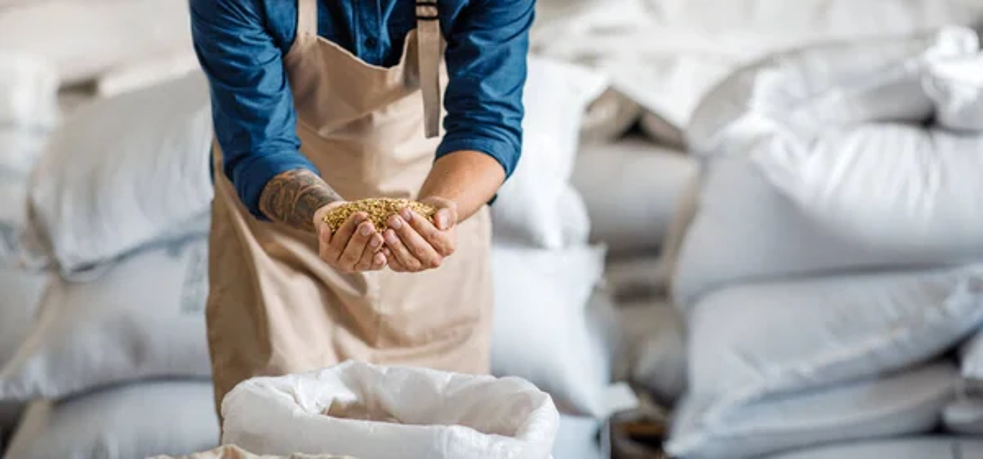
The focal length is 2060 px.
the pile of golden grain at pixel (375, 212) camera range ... 2714 mm
